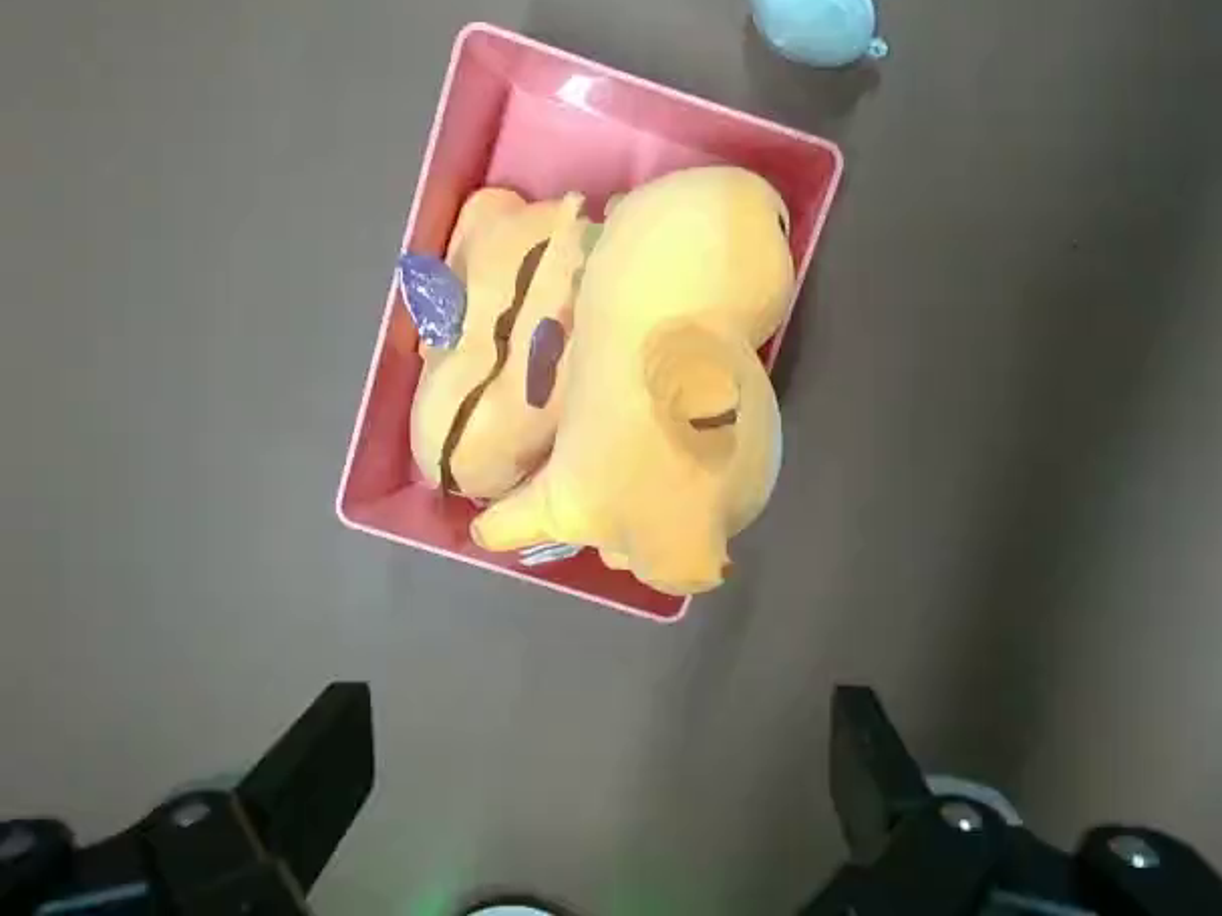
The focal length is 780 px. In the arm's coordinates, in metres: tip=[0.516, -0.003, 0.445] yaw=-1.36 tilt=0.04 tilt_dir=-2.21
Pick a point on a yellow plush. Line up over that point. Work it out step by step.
Yellow plush: pixel (659, 468)
Where the gripper would land: (627, 467)
Offset right in the picture ≈ 0.016 m
Offset up in the picture ≈ 0.001 m
Picture right, in the arm's axes = (cos(yaw), sin(yaw)) = (cos(-1.36), sin(-1.36)) = (0.209, -0.978)
Picture up, in the arm's axes = (-sin(yaw), cos(yaw)) = (0.978, 0.209)
Move = offset right × picture right + offset up × picture up = 0.016 × (0.209, -0.978) + 0.001 × (0.978, 0.209) = (0.004, -0.015) m
Target = tip + move = (0.516, -0.003) + (0.004, -0.015) = (0.520, -0.018) m
Length of the move = √(0.004² + (-0.015)²) = 0.016 m
Lined up already (within 0.02 m)? 0.016 < 0.02, so yes
